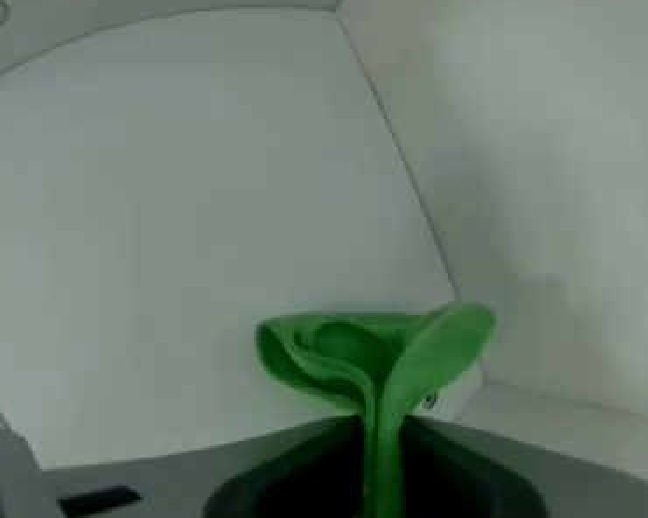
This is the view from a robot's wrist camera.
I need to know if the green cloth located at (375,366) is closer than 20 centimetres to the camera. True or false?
True.

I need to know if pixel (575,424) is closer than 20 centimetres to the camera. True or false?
True.

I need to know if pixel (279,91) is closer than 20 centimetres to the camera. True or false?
True.

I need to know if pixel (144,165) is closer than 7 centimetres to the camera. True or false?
False.

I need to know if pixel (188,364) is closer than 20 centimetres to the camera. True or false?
True.

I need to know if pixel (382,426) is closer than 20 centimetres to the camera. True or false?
True.

